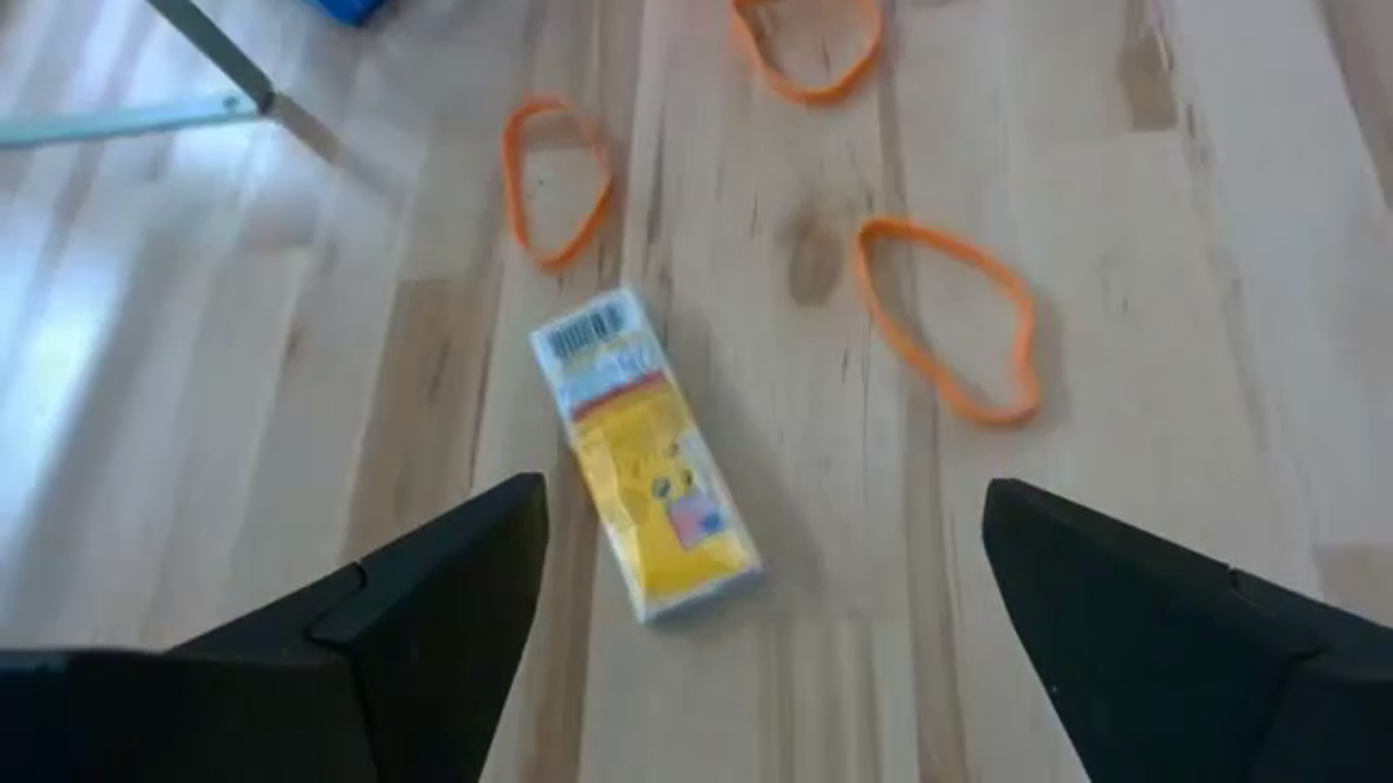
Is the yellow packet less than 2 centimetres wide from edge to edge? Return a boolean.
false
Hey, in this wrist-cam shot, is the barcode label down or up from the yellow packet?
up
